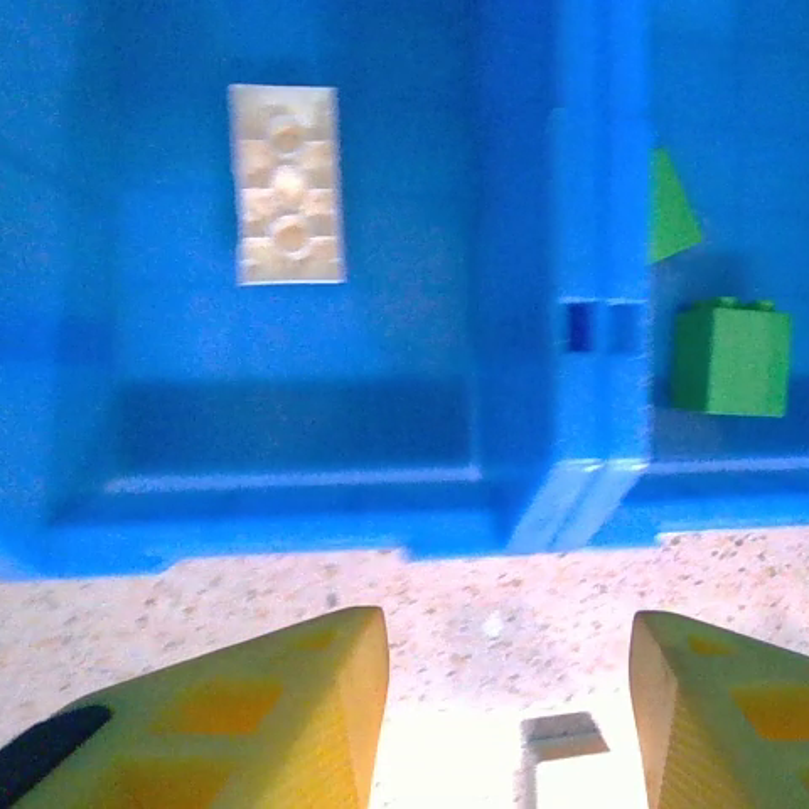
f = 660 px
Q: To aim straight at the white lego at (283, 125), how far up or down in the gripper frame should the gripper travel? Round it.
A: Up by 0.06 m.
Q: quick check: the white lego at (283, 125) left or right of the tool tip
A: Left.
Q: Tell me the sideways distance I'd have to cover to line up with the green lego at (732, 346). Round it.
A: Right by 0.08 m.
